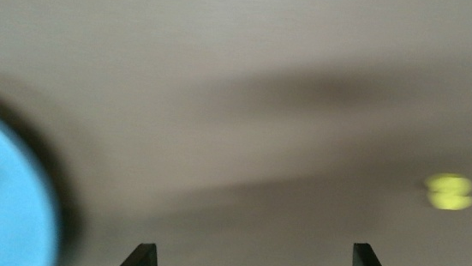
Question: Operator question: is the blue plate seen at (29, 214) on the right of the gripper?
Answer: No

Question: Is the blue plate seen at (29, 214) still farther away than 0.16 meters along the line the tool tip is pointing?
Answer: No

